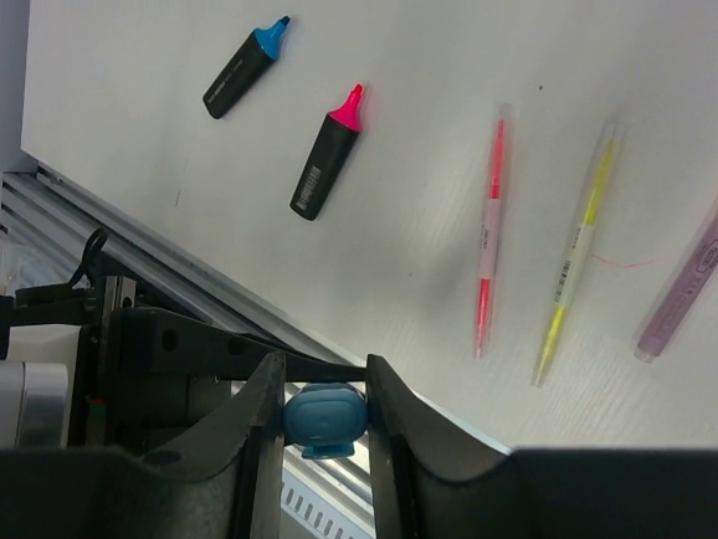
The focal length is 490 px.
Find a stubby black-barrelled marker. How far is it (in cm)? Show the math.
Location: (257, 55)
Opposite edges: (235, 54), (260, 75)
Apparent size = √((260 - 235)² + (75 - 54)²) = 33 px
Physical size ≈ 2.5 cm
Depth = focal length × physical size / apparent size = 490 × 2.5 / 33 = 37.1 cm
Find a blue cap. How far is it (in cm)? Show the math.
Location: (326, 416)
Opposite edges: (325, 384), (325, 457)
Apparent size = 457 - 384 = 73 px
Physical size ≈ 1.9 cm
Depth = focal length × physical size / apparent size = 490 × 1.9 / 73 = 12.8 cm
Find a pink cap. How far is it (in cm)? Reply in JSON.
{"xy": [345, 114], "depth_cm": 32.7}
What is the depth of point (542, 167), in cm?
27.8
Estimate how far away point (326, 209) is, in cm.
36.1
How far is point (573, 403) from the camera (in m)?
0.291
